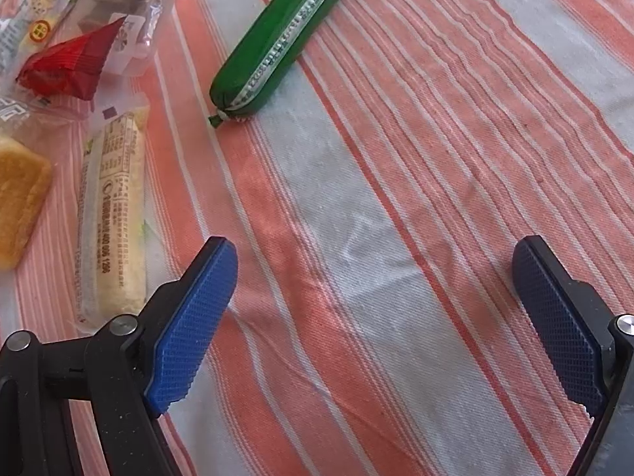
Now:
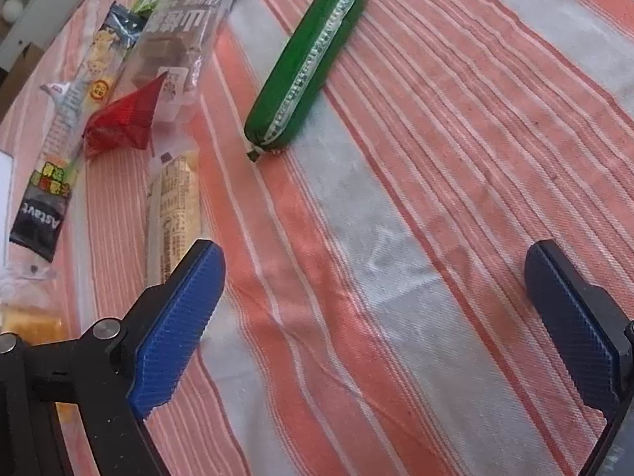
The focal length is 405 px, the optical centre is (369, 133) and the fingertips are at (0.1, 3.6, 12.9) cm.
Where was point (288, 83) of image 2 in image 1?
[267, 47]
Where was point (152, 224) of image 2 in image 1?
[90, 186]
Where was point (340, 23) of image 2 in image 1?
out of view
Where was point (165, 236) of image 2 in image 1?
[105, 201]
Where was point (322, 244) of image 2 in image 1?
[288, 227]
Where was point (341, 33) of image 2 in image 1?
[326, 4]
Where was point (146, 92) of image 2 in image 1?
[98, 37]
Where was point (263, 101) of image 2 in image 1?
[235, 63]
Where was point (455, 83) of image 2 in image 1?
[444, 73]
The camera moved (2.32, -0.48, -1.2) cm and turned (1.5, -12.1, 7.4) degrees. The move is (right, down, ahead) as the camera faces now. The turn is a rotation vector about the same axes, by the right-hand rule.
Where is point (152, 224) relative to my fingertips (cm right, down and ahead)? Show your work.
Match in image 1: (90, 186)
Lens distortion: too large to triangulate
Depth by eye ≈ 17.2 cm
Right of the camera ≈ -10.5 cm
Down from the camera ≈ 4.4 cm
Offset = (right, down, depth) - fingertips = (-10.5, 4.4, 17.2) - (0.1, 3.6, 12.9) = (-10.6, 0.8, 4.3) cm
Would closing now pinch that exact spot? no
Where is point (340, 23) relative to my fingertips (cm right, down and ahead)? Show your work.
Match in image 1: out of view, so can't triangulate
Depth by eye ≈ 17.7 cm
Right of the camera ≈ -1.3 cm
Down from the camera ≈ -5.0 cm
Offset = (right, down, depth) - fingertips = (-1.3, -5.0, 17.7) - (0.1, 3.6, 12.9) = (-1.4, -8.6, 4.8) cm
Would closing now pinch that exact spot? no
